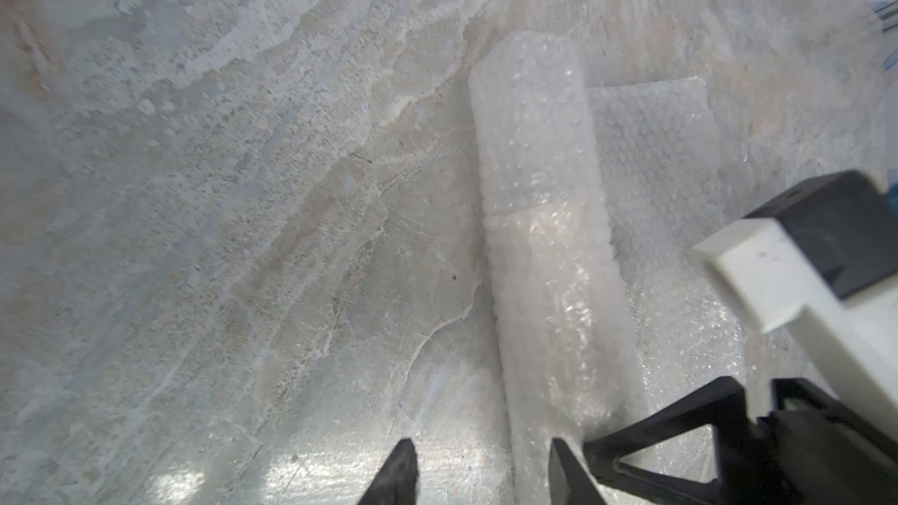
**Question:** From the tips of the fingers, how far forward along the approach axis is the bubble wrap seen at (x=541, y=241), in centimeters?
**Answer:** 10.4 cm

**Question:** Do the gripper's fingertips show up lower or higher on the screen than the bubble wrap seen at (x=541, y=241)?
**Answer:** lower

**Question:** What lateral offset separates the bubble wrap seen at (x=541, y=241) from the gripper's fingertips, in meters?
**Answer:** right 0.030 m

